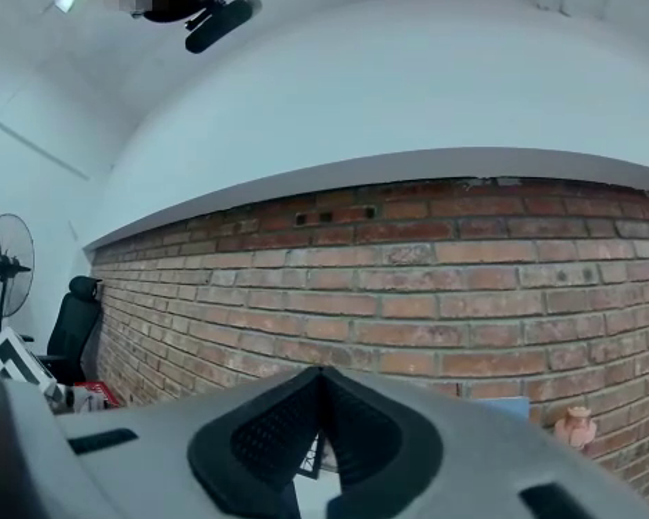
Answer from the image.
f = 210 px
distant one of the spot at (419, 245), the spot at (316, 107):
the spot at (316, 107)
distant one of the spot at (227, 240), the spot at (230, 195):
the spot at (227, 240)
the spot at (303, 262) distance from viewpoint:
538 mm
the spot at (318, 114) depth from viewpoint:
508 mm
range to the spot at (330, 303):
478 mm
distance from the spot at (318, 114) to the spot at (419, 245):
434 mm
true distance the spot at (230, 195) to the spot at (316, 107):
359 mm
